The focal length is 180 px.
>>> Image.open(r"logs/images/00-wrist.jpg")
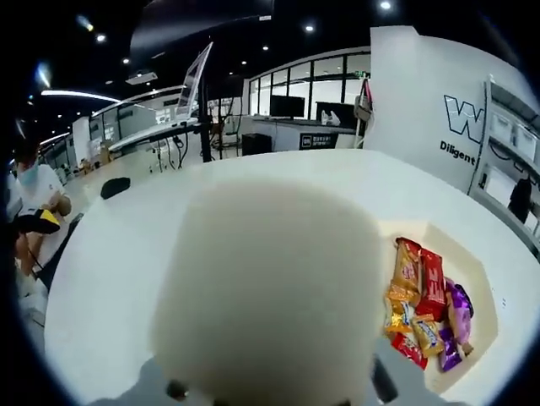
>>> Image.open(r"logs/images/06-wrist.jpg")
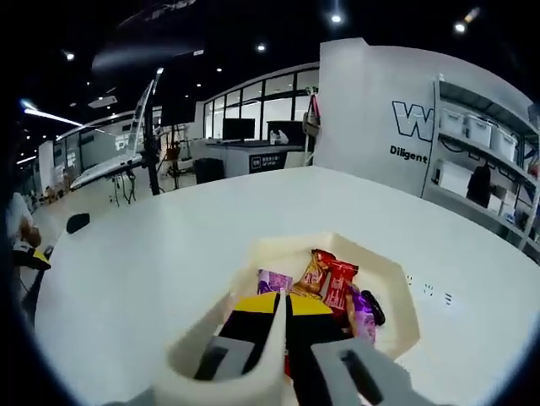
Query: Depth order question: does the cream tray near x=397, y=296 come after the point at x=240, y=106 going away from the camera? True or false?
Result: False.
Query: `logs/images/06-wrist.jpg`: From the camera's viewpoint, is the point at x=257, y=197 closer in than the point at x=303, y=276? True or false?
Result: False.
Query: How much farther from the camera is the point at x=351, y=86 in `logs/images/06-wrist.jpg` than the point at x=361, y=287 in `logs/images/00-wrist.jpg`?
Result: 1.651 m.
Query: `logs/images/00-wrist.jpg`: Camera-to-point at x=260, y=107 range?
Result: 4.937 m.
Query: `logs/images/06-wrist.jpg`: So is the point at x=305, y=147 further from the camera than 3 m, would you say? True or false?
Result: False.
